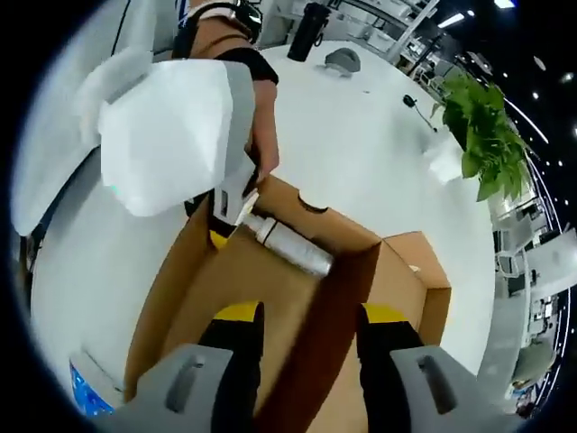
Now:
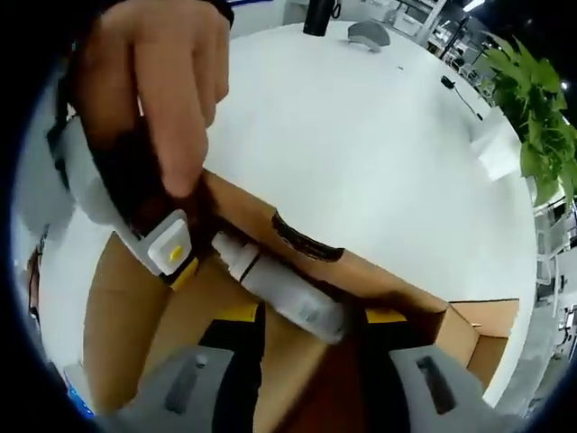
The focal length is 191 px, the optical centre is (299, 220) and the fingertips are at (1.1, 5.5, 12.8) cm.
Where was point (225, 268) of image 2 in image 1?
[253, 234]
